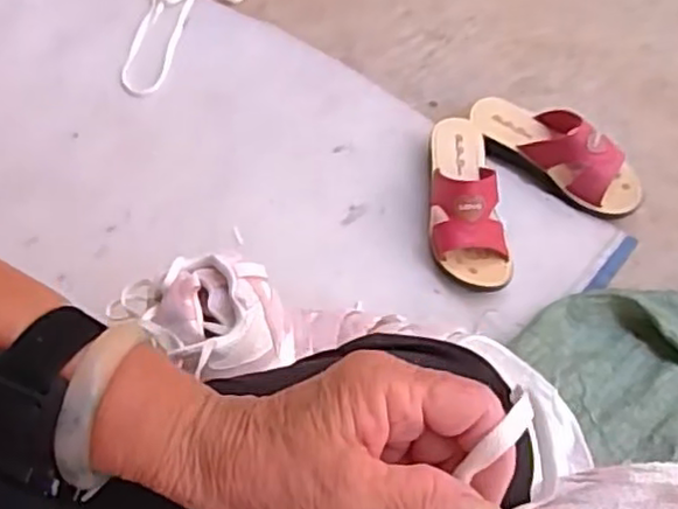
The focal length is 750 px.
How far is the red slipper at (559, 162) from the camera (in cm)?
91.6
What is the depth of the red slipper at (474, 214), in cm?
88.7
